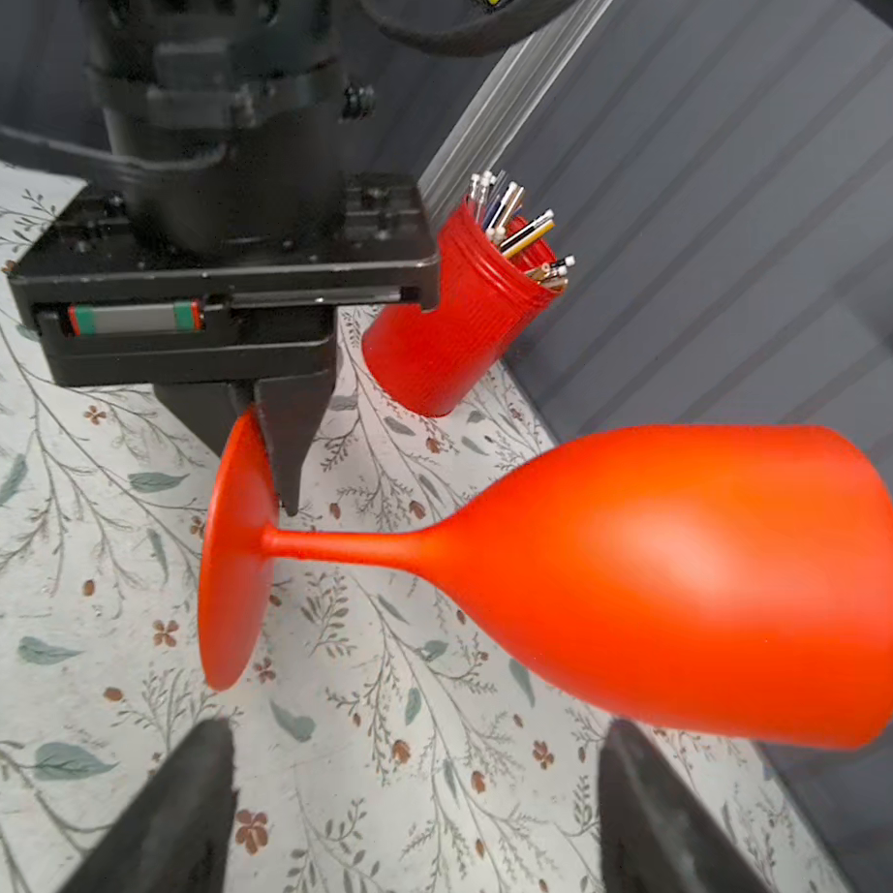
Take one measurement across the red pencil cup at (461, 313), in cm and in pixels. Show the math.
Real size ≈ 14.9 cm
Edge pixels: (397, 401), (503, 256)
Apparent size = √((503 - 397)² + (401 - 256)²) = 180 px
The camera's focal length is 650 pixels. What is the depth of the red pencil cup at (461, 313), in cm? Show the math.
Depth = focal length · real size / apparent size = 650 · 14.9 / 180 = 53.8 cm
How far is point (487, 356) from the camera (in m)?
0.539
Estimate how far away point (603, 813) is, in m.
0.092
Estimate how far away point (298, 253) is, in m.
0.160
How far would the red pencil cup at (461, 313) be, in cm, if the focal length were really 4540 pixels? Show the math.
Depth = focal length · real size / apparent size = 4540 · 14.9 / 180 = 375.8 cm
